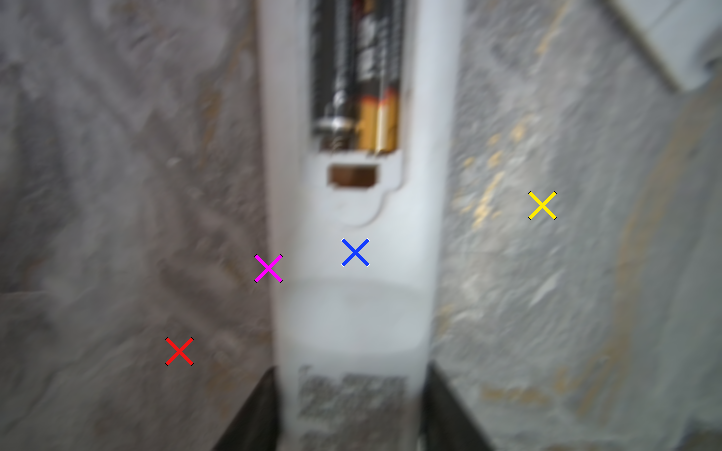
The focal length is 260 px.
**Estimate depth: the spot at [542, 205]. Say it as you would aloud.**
Eight centimetres.

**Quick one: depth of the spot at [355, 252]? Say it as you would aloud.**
Seven centimetres.

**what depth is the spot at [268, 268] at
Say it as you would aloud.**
Nine centimetres.

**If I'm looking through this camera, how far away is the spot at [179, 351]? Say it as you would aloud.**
Ten centimetres.

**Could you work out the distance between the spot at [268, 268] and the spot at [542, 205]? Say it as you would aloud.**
Nine centimetres.

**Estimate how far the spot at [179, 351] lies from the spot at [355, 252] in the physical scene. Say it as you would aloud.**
Nine centimetres.

